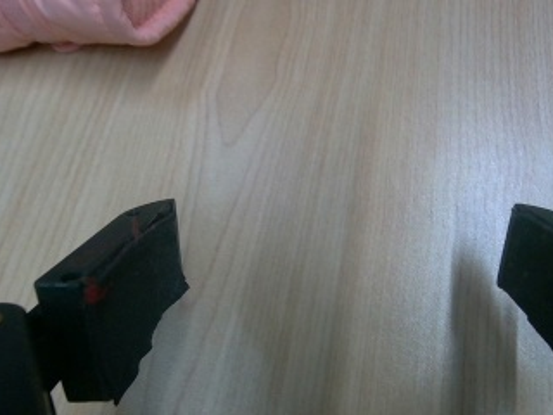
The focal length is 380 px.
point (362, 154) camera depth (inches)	5
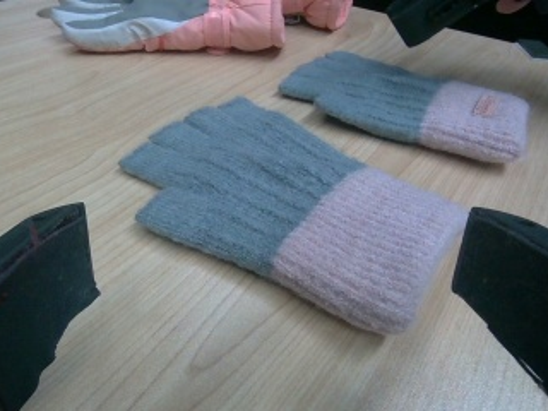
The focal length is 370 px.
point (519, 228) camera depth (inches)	3
